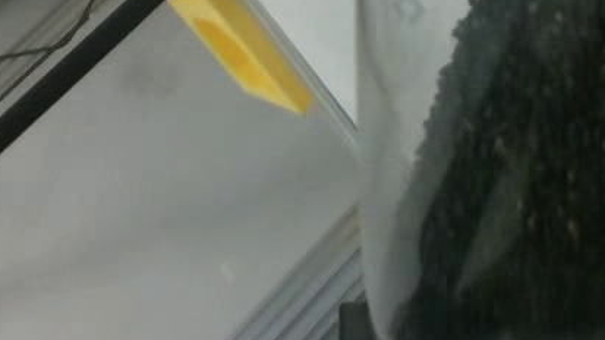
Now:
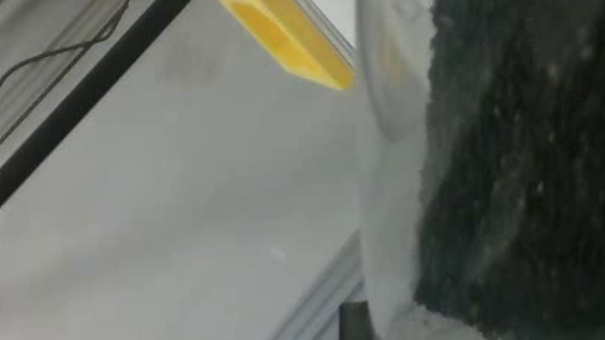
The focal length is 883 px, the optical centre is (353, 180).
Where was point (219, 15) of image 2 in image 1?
[179, 30]
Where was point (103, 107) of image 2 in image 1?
[57, 117]
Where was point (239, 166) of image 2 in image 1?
[192, 183]
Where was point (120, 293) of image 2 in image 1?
[62, 307]
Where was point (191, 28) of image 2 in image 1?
[152, 43]
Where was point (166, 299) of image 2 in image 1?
[109, 314]
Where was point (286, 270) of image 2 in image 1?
[233, 290]
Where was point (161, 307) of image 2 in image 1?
[104, 322]
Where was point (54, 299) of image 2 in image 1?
out of view
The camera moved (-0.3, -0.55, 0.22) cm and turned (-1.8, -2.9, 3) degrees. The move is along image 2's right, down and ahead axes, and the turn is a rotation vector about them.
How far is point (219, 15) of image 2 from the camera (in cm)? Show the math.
Same point in image 1: (179, 30)
Lens distortion: small
Corrected for the turn = (179, 30) rotated by (1.8, 2.9, -3) degrees = (216, 11)
Shift in y = 11 − 15 = -4 px, too small to triangulate
Depth ≈ 165.4 cm
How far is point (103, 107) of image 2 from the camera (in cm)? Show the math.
Same point in image 1: (57, 117)
Lens distortion: small
Corrected for the turn = (57, 117) rotated by (1.8, 2.9, -3) degrees = (102, 104)
Shift in y = 104 − 107 = -3 px, too small to triangulate
Depth ≈ 166.7 cm
